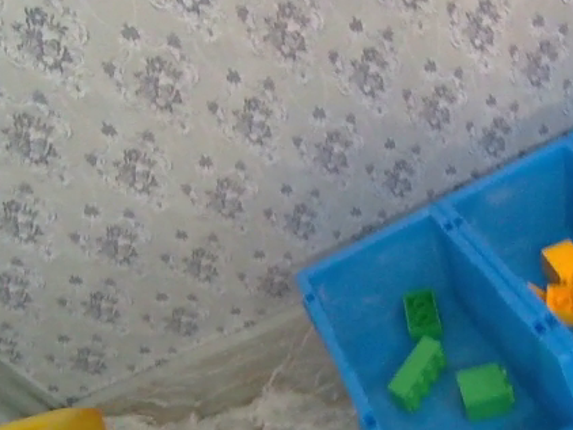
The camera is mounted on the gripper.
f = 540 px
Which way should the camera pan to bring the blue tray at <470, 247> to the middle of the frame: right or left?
right
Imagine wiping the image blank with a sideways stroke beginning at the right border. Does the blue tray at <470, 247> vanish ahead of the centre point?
yes
